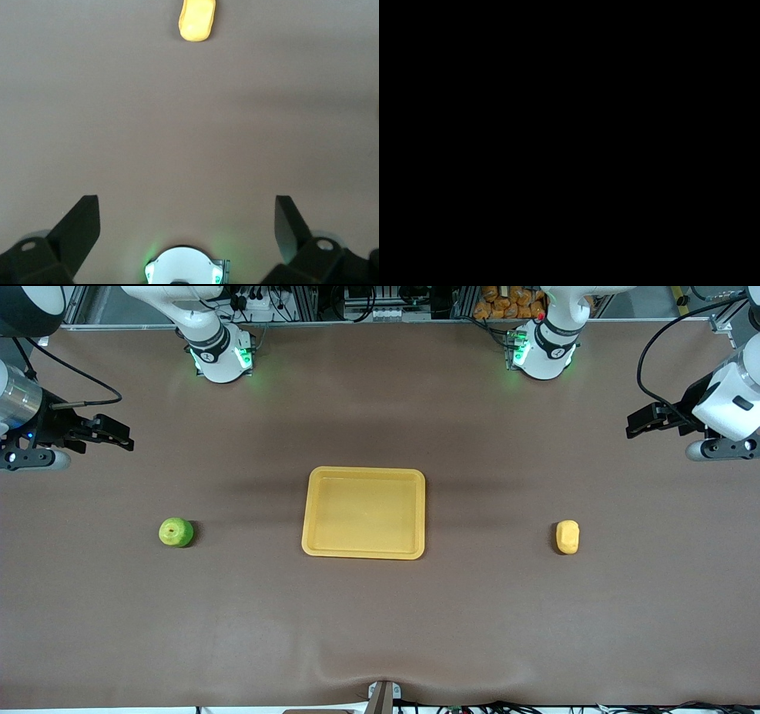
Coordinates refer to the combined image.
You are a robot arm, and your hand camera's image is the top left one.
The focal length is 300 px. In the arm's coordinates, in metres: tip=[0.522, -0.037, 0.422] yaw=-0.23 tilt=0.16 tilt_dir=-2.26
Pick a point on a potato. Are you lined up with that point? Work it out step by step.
Potato: at (196, 13)
Spot straight below the gripper: (216, 84)
Error right in the picture ~ -0.029 m
Error up in the picture ~ 0.129 m
Picture right, in the arm's axes = (cos(yaw), sin(yaw)) = (cos(-0.23), sin(-0.23)) = (0.974, -0.228)
Picture up, in the arm's axes = (-sin(yaw), cos(yaw)) = (0.228, 0.974)
Move = error right * picture right + error up * picture up = -0.029 * (0.974, -0.228) + 0.129 * (0.228, 0.974) = (0.001, 0.132) m
New position = tip + move = (0.522, -0.037) + (0.001, 0.132) = (0.523, 0.095) m
Distance to move = sqrt(0.001**2 + 0.132**2) = 0.132 m
Lined up (within 0.02 m)? 0.132 >= 0.02, so no
